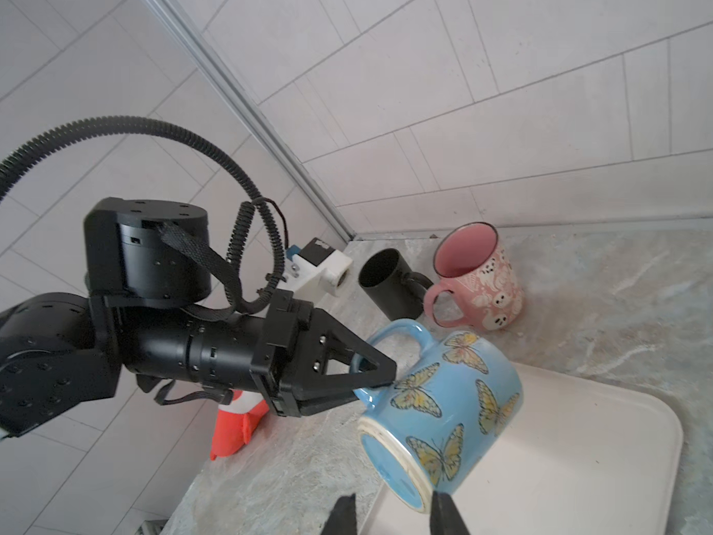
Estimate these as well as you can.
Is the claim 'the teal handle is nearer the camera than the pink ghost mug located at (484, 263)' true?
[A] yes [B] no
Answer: A
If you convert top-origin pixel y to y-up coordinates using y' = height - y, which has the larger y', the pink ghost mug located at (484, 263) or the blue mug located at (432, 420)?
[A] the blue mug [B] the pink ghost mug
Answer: B
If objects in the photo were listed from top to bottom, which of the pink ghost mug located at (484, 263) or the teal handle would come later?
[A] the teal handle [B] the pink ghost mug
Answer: A
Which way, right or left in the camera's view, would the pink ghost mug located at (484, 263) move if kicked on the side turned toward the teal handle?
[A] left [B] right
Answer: B
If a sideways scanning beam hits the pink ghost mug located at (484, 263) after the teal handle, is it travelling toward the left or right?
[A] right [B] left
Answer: A
